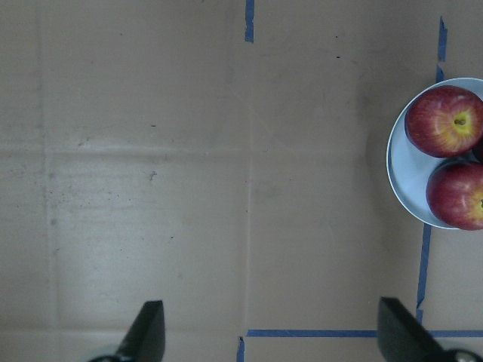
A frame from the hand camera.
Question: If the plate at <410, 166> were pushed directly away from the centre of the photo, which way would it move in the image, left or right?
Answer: right

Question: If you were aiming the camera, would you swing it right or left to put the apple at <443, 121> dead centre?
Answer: right

